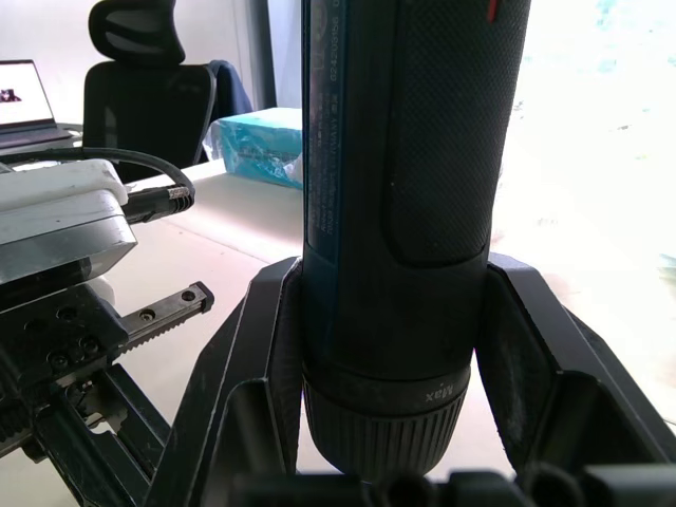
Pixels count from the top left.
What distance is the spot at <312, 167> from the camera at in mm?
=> Around 71 millimeters.
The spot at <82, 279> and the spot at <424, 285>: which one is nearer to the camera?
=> The spot at <424, 285>.
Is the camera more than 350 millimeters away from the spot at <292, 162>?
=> Yes.
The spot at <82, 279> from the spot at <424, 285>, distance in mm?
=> Around 116 millimeters.
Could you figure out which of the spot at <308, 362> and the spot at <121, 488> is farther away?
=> The spot at <121, 488>.
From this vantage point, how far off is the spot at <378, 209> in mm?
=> Around 65 millimeters.
